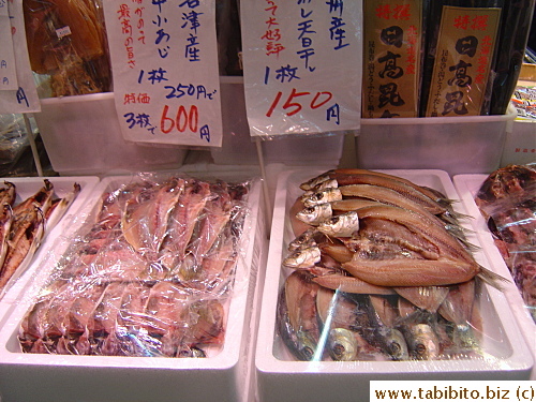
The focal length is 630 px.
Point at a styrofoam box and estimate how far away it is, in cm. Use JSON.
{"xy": [435, 144], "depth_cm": 101.8}
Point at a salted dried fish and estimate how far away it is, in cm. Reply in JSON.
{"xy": [299, 315], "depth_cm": 84.5}
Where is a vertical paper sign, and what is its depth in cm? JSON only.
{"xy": [463, 61], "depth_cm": 93.4}
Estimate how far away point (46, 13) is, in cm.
97.3
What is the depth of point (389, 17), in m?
0.912
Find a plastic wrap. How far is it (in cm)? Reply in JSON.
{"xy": [146, 273], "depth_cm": 90.8}
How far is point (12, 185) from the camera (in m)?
1.102
